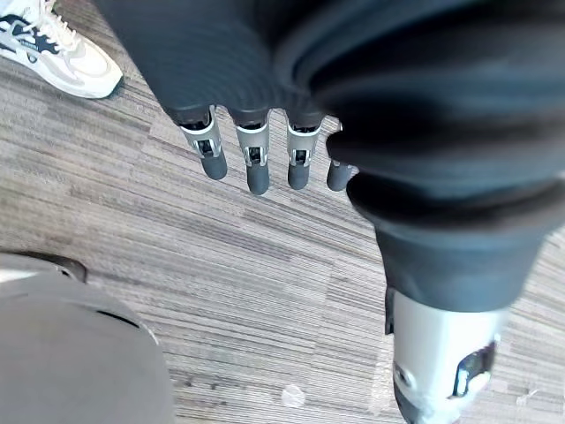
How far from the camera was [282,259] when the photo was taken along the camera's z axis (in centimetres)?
59.7

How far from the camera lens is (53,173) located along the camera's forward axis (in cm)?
46.7

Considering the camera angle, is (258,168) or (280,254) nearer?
(258,168)

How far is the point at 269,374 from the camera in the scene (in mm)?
567

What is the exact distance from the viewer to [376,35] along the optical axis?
49mm

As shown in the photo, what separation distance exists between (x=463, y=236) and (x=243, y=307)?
0.549 m

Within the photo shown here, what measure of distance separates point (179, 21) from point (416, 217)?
0.071m

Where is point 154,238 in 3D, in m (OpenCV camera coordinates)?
(-0.258, 0.031, 0.511)

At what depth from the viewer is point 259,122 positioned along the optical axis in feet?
0.445

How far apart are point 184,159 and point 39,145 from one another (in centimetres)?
23.9

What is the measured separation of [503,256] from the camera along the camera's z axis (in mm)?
59

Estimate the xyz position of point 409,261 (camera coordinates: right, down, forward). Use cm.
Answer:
(3.1, 1.0, 6.9)

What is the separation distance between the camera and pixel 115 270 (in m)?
0.484

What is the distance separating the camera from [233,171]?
1.892 ft

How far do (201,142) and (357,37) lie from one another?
107mm

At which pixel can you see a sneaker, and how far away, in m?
(52, 44), 0.459 m

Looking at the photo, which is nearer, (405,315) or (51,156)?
(405,315)

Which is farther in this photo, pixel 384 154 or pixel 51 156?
pixel 51 156
